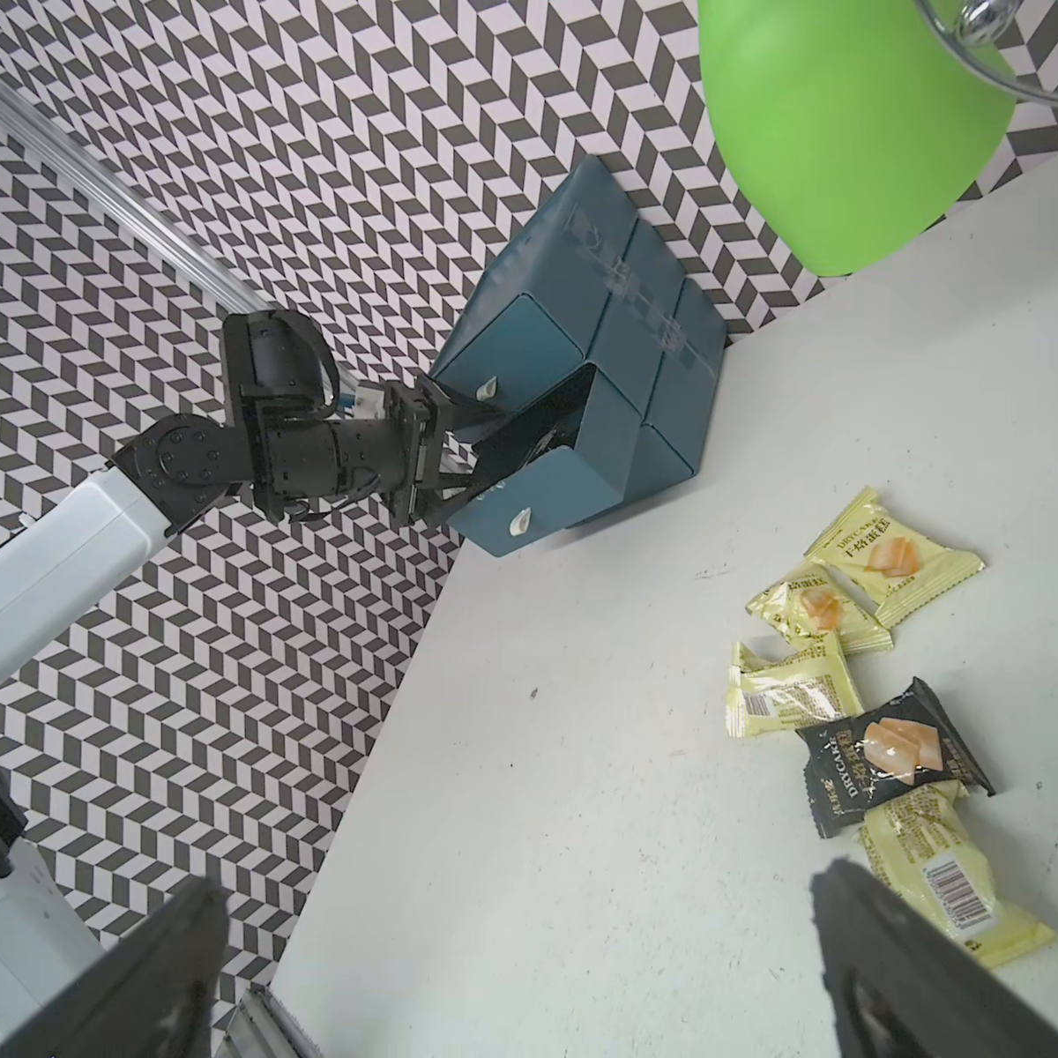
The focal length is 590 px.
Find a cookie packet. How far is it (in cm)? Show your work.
Position in the image: (896, 563)
Edge pixels: (843, 511), (936, 596)
Size in pixels = sqrt((936 - 843)^2 + (596 - 511)^2) = 126 px
True size: about 7.0 cm
Depth = focal length * true size / size in pixels = 590 * 7.0 / 126 = 32.8 cm
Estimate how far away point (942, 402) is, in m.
0.377
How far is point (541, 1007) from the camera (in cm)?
36.3
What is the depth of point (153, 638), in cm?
75.2
